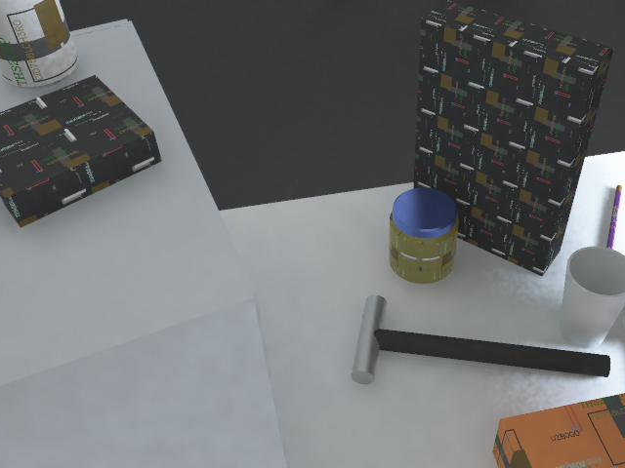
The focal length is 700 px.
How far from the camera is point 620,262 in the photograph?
0.767 m

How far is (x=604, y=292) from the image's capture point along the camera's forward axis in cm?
80.2

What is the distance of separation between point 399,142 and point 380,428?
158.5cm

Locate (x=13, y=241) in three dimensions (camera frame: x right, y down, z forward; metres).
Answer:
(-0.214, 0.005, 0.515)

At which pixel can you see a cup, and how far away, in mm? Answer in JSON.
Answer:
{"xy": [588, 307], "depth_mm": 747}

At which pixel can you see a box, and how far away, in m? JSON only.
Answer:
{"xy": [505, 127], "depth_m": 0.782}

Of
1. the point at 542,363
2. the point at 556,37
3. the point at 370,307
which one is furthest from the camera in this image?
the point at 370,307

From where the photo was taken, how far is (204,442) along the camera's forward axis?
55.0 cm

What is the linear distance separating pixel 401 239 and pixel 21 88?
0.441 meters

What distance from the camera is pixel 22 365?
0.436 metres

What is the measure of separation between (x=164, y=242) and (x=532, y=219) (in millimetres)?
500

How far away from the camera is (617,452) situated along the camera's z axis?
0.644 meters

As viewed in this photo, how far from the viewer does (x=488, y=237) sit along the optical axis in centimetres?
90.6

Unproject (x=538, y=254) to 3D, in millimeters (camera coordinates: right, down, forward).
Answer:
(282, 26, 868)

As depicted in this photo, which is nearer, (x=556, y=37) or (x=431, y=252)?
(x=556, y=37)

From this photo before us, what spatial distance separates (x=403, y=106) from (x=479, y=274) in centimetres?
156.4

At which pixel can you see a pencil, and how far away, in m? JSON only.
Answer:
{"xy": [614, 216], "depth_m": 0.943}

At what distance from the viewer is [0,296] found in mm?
478

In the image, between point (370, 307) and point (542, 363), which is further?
point (370, 307)

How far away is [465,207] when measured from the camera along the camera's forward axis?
35.41 inches
